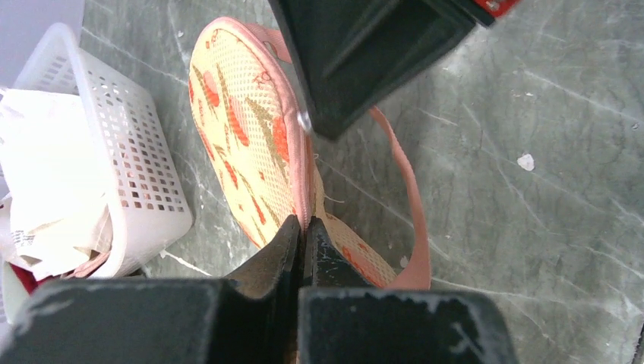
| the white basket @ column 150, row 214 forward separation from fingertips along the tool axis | 3in. |
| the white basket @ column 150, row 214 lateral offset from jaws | Left by 6in. |
